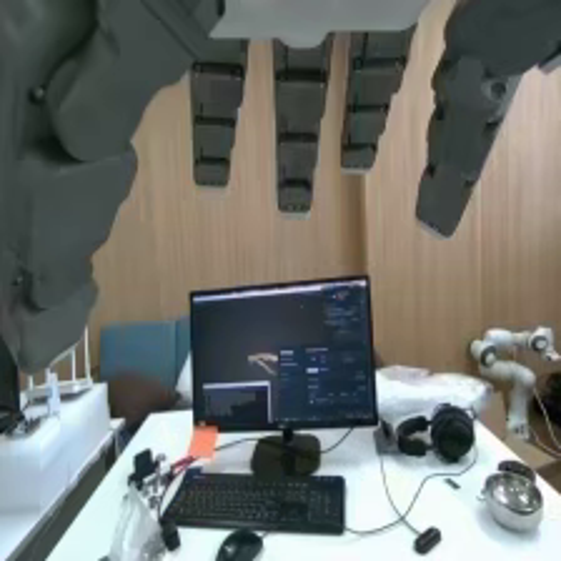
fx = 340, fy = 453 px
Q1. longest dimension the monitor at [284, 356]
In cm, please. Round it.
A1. About 52 centimetres, I think.

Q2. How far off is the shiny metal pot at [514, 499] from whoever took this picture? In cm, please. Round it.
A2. It's about 74 centimetres away.

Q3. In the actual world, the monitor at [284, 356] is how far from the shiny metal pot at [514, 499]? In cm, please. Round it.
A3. Around 60 centimetres, point to point.

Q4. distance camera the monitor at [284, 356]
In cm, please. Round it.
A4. Roughly 100 centimetres.

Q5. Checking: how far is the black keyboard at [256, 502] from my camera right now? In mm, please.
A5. Close to 847 millimetres.

